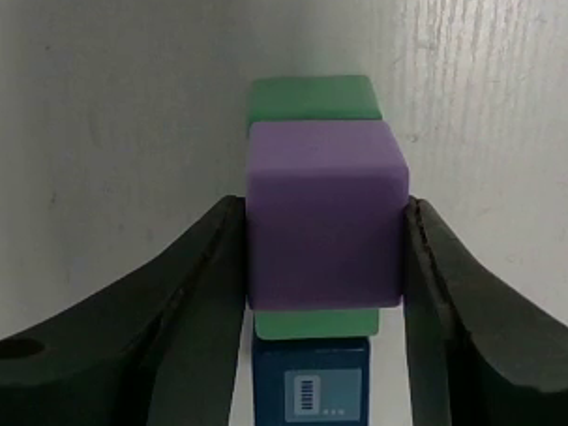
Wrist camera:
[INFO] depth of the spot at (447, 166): 7.7 in
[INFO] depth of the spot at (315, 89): 6.9 in
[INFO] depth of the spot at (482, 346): 3.0 in
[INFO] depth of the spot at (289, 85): 7.0 in
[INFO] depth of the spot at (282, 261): 5.4 in
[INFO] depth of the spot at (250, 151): 5.6 in
